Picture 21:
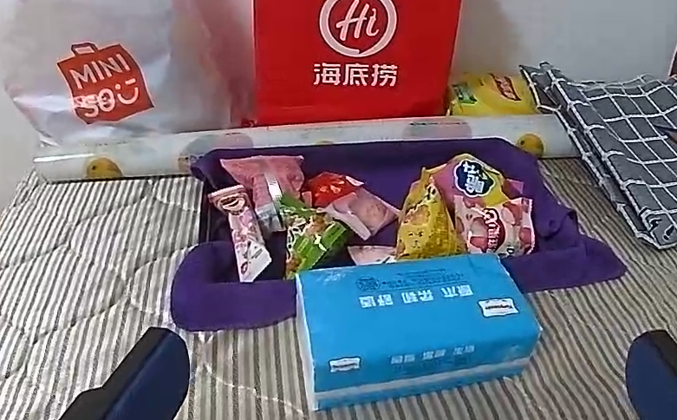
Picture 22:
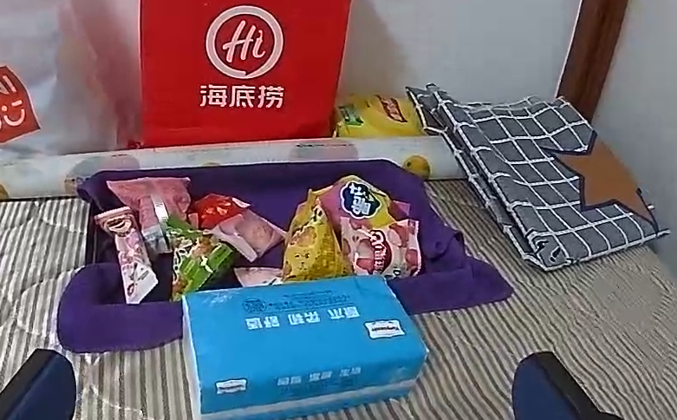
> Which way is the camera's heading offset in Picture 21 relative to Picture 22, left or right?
Left.
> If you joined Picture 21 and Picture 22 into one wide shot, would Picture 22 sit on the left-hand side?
No.
